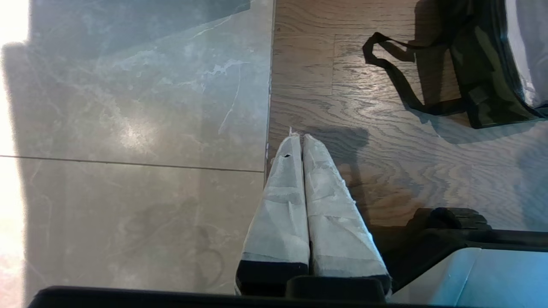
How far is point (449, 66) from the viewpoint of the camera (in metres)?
0.574

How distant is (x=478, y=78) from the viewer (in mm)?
503

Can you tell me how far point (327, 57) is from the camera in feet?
1.893

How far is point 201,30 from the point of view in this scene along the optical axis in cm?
57.6

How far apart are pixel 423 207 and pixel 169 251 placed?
561 millimetres

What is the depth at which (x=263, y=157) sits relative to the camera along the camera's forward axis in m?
0.585

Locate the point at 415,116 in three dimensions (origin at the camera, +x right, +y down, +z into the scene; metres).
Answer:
(0.287, -0.090, 0.581)

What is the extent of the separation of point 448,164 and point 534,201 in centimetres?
20.0

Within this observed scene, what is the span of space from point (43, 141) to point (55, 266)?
0.286 meters

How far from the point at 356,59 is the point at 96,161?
1.986 feet

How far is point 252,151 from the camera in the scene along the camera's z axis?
1.917ft

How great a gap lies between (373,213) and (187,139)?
0.431 metres

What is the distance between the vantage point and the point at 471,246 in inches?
14.70

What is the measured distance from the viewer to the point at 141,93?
582 mm

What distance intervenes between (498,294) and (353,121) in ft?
1.193

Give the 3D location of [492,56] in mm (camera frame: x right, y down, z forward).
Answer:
(349, -168, 450)

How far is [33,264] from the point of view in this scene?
2.047 feet

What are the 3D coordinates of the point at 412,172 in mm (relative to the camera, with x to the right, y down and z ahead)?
(283, 30, 587)
